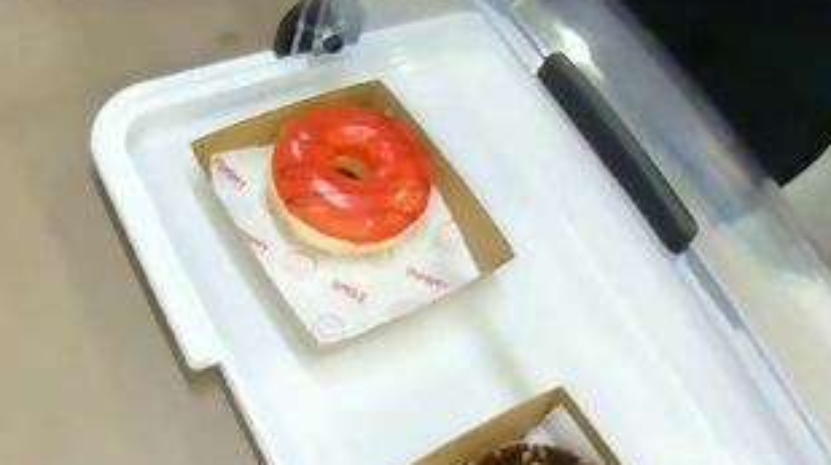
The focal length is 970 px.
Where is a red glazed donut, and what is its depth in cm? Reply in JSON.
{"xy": [353, 184], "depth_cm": 52.7}
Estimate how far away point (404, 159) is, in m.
0.54
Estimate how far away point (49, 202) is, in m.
0.53
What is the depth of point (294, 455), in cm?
46.1
